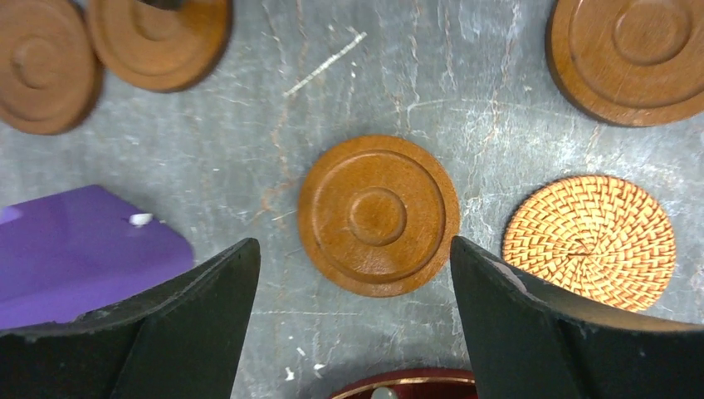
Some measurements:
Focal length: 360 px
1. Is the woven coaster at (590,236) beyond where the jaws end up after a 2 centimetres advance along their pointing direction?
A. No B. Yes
B. Yes
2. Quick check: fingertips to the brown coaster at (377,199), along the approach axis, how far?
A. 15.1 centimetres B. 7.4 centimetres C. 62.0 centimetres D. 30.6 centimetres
B. 7.4 centimetres
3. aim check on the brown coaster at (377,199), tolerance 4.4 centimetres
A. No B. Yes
A. No
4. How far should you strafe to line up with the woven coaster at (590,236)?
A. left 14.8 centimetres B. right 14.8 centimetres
B. right 14.8 centimetres
